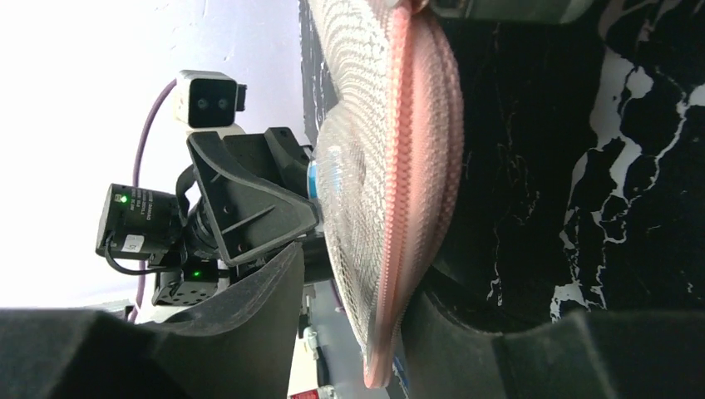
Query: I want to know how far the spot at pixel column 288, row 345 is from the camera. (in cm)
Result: 11.1 cm
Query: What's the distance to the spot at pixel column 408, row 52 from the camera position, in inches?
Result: 3.3 in
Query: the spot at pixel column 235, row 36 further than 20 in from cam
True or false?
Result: True
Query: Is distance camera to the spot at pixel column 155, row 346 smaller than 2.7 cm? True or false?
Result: False
